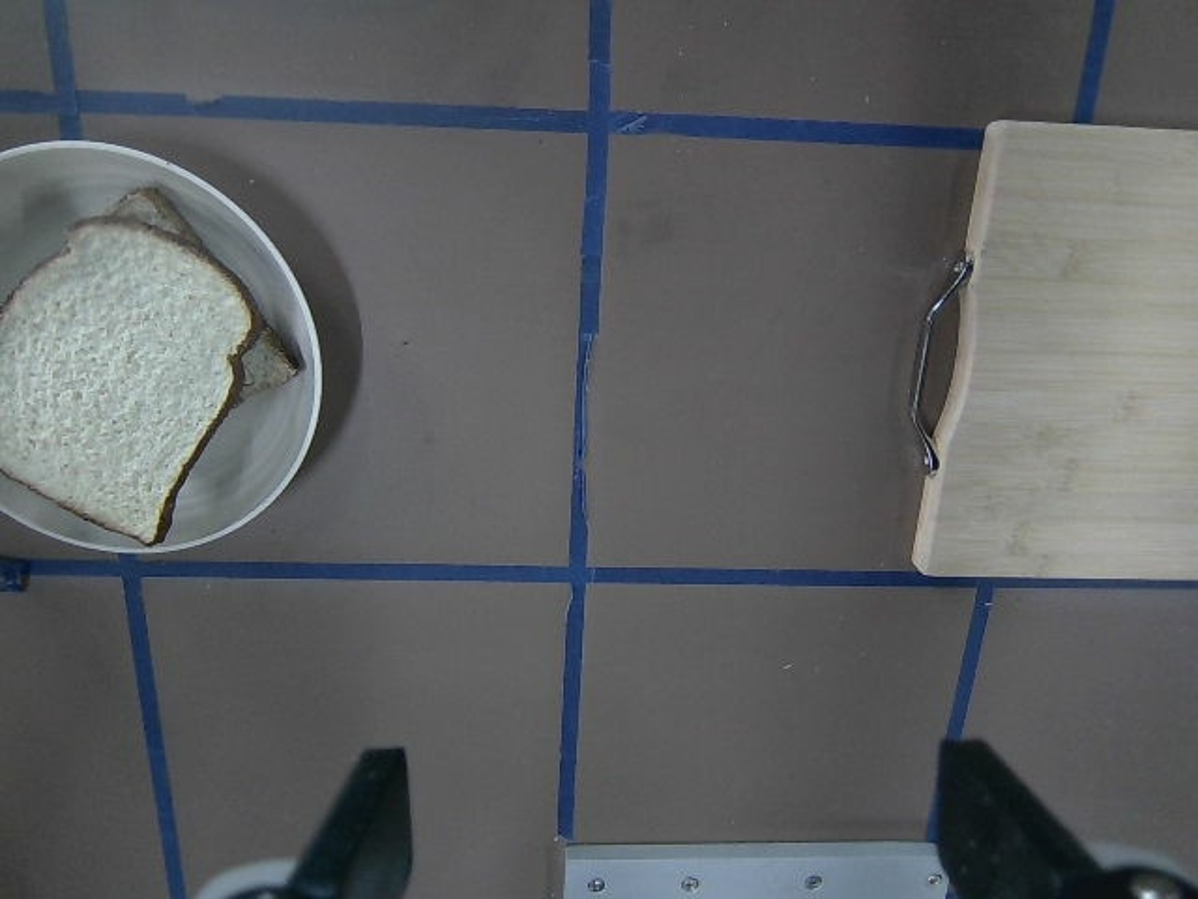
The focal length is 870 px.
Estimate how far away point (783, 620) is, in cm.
50.3
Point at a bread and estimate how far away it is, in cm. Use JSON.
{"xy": [126, 332], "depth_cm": 39.5}
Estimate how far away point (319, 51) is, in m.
0.395
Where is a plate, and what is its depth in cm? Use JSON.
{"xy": [60, 182], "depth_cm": 40.1}
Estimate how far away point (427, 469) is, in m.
0.462
